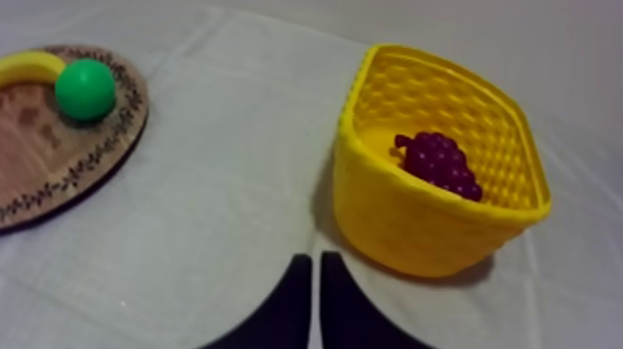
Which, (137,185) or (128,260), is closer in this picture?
(128,260)

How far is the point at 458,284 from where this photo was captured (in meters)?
0.33

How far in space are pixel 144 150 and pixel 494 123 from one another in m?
0.37

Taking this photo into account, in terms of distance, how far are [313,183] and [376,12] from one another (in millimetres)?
372

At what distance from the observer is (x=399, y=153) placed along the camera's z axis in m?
0.43

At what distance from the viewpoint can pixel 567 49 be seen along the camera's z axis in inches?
21.78

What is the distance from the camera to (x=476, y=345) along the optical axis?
283 millimetres

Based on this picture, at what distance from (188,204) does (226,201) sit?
33 millimetres

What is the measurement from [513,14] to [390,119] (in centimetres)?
32.9

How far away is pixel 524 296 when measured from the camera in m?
0.33

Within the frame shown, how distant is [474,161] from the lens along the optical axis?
41.5cm

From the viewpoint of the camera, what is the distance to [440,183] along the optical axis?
13.94 inches

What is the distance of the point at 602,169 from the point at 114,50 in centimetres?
78.4

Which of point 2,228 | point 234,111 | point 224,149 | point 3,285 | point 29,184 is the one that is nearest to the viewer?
point 3,285

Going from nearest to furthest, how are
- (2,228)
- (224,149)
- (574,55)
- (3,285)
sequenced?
(3,285) < (2,228) < (224,149) < (574,55)

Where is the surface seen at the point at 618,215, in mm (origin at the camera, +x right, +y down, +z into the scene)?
(461, 62, 462)

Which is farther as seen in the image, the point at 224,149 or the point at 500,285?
the point at 224,149

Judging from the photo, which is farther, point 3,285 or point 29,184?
point 29,184

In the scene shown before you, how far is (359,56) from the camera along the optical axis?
590 millimetres

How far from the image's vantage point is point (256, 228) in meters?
0.33

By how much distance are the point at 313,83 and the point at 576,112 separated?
0.50m

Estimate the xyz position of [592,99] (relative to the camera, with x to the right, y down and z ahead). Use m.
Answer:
(0.519, -0.141, 0.588)

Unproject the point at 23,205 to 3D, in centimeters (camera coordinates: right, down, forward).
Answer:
(-24.2, 2.5, 26.7)
